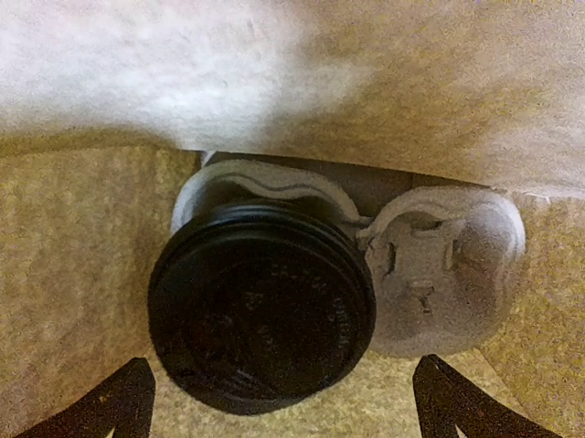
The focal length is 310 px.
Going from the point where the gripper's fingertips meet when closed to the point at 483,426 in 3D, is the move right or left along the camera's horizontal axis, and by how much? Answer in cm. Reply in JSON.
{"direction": "right", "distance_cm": 4.7}

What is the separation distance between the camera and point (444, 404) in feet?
0.237

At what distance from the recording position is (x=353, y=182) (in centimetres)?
17.6

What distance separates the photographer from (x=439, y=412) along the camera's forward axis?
76mm

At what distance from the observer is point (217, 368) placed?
109mm

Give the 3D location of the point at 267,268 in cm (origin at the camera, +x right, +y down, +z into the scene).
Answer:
(-0.6, 1.6, 10.3)

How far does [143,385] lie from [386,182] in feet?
0.514

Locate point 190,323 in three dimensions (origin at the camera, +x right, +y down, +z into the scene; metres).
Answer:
(-0.034, 0.037, 0.106)

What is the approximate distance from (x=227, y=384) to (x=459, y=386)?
0.275ft

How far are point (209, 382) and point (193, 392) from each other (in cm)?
1.0

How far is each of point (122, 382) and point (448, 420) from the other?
0.323ft

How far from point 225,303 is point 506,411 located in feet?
0.304

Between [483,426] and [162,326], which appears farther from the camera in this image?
[162,326]

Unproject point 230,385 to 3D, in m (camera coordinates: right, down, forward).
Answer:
(-0.022, 0.065, 0.110)

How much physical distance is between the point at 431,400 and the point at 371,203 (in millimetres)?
117

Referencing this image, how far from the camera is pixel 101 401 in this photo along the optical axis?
0.063m

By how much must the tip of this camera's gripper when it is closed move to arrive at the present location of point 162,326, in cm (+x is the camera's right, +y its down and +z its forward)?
(-4.5, -1.3, 1.2)

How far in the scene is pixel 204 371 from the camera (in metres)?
0.109

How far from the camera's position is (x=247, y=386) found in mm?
111

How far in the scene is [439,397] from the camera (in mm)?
75

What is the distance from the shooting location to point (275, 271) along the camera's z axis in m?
0.103
